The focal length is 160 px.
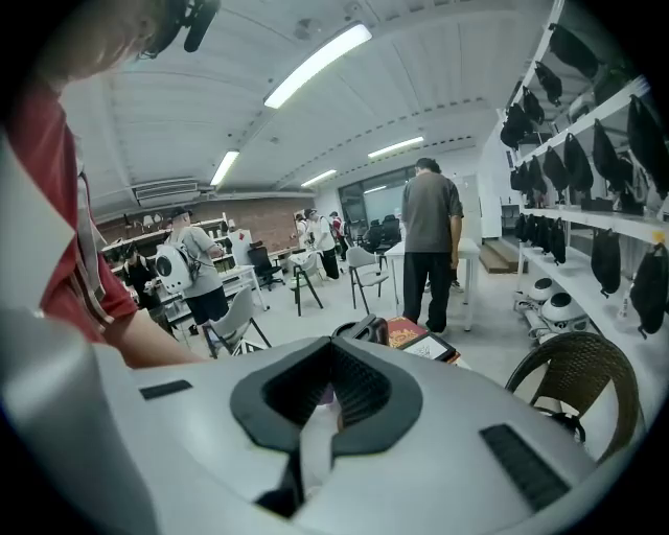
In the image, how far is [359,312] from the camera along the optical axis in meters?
1.93

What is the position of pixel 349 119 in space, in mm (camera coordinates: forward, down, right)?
(2173, -2447, 256)

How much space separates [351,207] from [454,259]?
4442 millimetres

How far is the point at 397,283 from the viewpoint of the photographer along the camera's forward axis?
246.6 cm

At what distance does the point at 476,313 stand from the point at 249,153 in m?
4.31

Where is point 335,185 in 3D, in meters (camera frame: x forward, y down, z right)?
(4.991, -2.543, 0.006)

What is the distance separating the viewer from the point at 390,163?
409.0 centimetres

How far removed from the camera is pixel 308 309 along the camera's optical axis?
228.6 cm

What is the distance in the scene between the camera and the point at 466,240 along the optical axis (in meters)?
1.29

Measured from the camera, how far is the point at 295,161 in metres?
3.43

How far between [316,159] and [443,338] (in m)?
4.26

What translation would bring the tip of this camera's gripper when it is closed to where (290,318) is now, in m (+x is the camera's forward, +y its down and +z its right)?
(2.032, 0.768, -0.635)

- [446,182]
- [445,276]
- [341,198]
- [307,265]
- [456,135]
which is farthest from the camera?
[341,198]

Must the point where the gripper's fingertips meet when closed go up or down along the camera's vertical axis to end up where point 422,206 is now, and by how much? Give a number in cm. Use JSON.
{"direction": "up", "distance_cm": 44.0}

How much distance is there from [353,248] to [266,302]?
2.01m

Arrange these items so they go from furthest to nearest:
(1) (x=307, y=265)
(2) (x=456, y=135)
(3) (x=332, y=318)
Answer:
(2) (x=456, y=135), (1) (x=307, y=265), (3) (x=332, y=318)

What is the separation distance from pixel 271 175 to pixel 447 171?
4.77 meters

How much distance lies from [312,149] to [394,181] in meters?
2.65

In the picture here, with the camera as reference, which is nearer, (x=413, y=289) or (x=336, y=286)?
(x=413, y=289)

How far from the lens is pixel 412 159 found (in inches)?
147.48

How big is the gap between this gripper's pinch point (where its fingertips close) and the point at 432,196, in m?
1.19

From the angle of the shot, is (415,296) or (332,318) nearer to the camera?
(415,296)

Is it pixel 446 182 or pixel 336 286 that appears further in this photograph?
pixel 336 286

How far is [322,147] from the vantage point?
10.029ft

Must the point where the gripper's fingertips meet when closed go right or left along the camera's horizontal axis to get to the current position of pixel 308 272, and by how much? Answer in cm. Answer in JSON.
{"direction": "left", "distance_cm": 34.6}

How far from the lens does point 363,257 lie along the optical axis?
198.9 centimetres

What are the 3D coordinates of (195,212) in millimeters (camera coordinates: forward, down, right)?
(3007, -1179, -3378)
